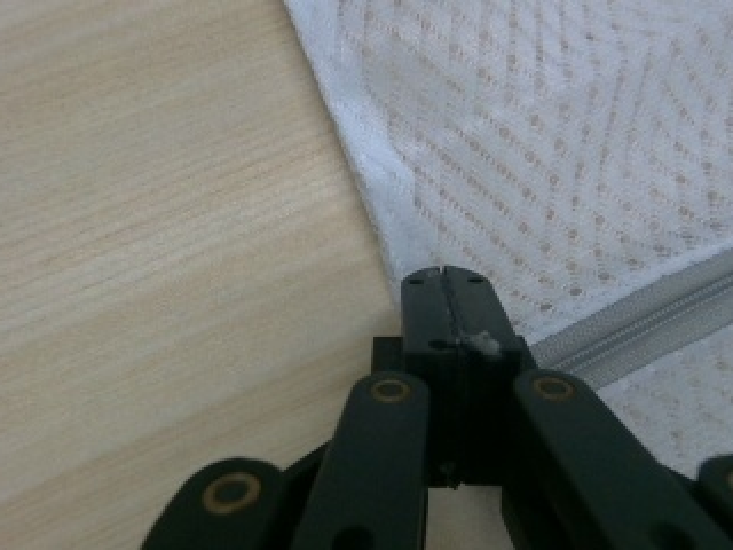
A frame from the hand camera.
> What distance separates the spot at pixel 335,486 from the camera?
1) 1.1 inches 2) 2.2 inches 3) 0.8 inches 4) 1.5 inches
2)
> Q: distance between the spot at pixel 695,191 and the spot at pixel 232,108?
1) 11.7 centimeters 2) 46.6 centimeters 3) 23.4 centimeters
1)
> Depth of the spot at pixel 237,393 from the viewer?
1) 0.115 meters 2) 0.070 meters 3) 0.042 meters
1)
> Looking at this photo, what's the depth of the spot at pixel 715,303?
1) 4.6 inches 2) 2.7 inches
1)
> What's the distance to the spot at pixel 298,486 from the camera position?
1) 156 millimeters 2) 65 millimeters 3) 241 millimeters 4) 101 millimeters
2)
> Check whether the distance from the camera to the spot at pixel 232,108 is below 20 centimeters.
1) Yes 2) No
1)
